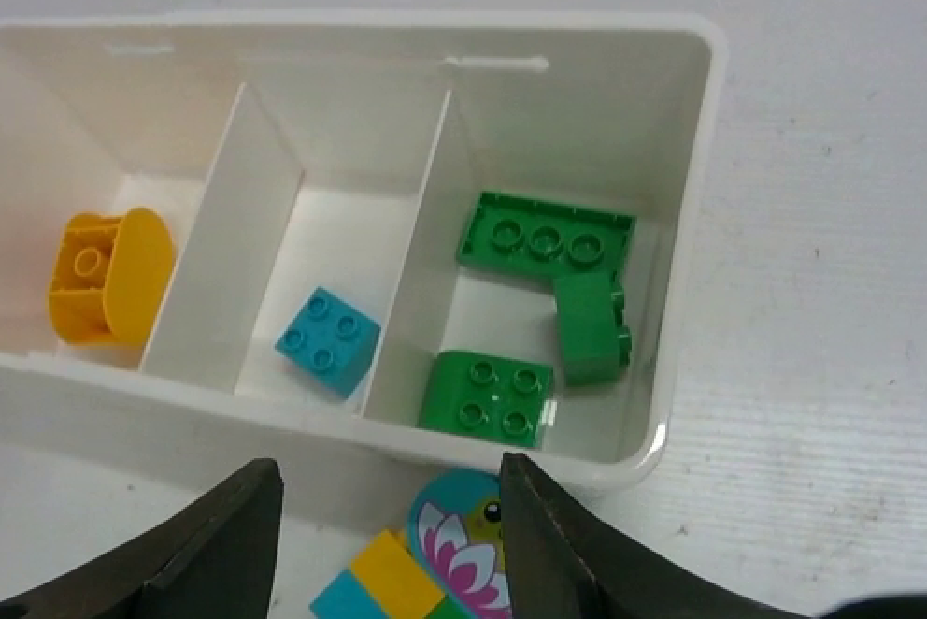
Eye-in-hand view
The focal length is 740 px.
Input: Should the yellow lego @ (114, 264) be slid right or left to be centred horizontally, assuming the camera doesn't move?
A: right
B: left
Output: A
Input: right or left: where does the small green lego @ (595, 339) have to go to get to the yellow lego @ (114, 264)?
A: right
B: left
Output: B
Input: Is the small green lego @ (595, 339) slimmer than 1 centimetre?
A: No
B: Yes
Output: A
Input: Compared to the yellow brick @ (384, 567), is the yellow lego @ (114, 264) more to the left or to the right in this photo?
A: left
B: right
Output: A
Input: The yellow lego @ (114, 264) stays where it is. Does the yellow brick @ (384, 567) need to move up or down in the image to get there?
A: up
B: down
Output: A
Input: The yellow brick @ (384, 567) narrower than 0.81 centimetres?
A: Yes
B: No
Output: B
